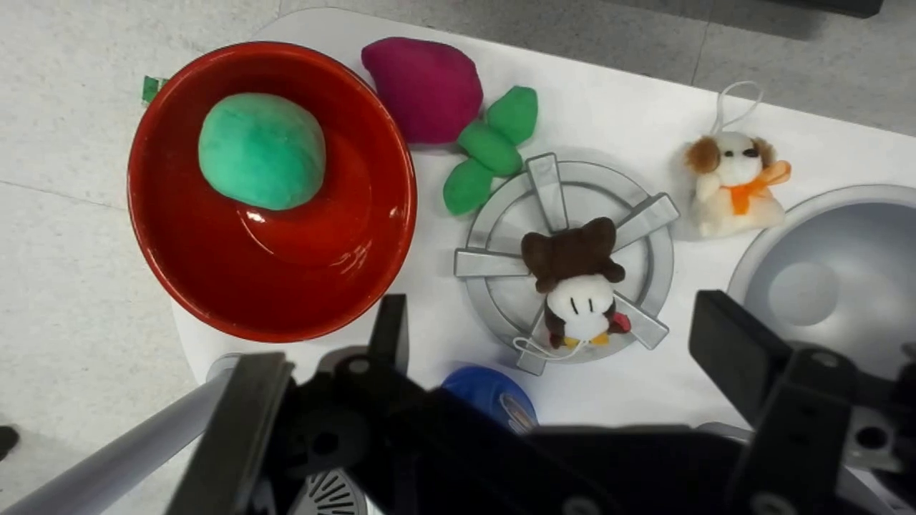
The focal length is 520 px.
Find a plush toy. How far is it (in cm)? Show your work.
Position in the image: (579, 286)
Endpoints: (566, 230), (590, 342)
Size in the image = √((590 − 566)² + (342 − 230)²) = 115 px
Actual size ≈ 7.0 cm
Depth = focal length × actual size / size in the image = 520 × 7.0 / 115 = 31.7 cm
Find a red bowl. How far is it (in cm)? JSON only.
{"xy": [343, 286], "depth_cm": 35.2}
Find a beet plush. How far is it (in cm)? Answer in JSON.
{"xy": [429, 89], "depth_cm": 32.8}
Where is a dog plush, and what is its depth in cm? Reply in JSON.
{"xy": [737, 189], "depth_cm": 31.4}
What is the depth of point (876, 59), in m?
0.74
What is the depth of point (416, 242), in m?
0.37
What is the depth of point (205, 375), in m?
0.41
